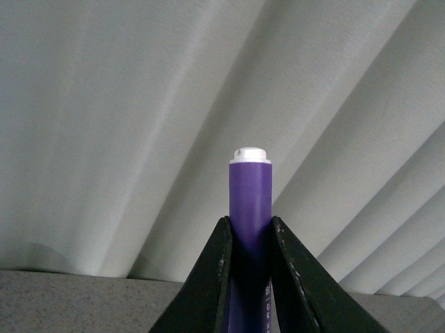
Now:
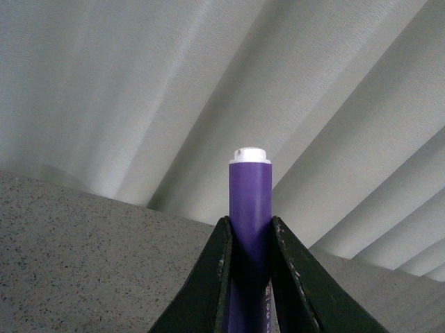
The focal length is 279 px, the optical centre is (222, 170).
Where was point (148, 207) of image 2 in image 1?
[129, 276]
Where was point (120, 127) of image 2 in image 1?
[97, 218]
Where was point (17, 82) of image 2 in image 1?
[1, 197]
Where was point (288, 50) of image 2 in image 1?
[240, 141]
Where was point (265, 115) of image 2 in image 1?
[226, 193]
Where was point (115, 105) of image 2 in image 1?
[90, 199]
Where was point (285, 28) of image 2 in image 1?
[235, 123]
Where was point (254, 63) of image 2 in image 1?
[212, 150]
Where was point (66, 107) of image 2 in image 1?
[47, 202]
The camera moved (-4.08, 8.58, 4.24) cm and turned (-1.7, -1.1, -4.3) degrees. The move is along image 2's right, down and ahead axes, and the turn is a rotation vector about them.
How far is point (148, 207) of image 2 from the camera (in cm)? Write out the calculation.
Same point in image 1: (129, 276)
Lens distortion: small
Corrected for the turn = (129, 276) rotated by (1.7, 1.1, 4.3) degrees = (129, 259)
Shift in y = 259 - 207 = 52 px
Pixels from centre = 259 - 170 = 89 px
Depth = (focal length · move down - pixels from centre · move ahead) / shift = (279 · 8.58 - 89 · 4.24) / 52 = (2393.82 - 377.36) / 52 = 2016.46 / 52 = 38.8 cm
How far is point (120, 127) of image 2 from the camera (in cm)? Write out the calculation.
Same point in image 1: (97, 218)
Lens distortion: small
Corrected for the turn = (97, 218) rotated by (1.7, 1.1, 4.3) degrees = (101, 200)
Shift in y = 200 - 127 = 73 px
Pixels from centre = 200 - 170 = 30 px
Depth = (focal length · move down - pixels from centre · move ahead) / shift = (279 · 8.58 - 30 · 4.24) / 73 = (2393.82 - 127.2) / 73 = 2266.62 / 73 = 31.0 cm
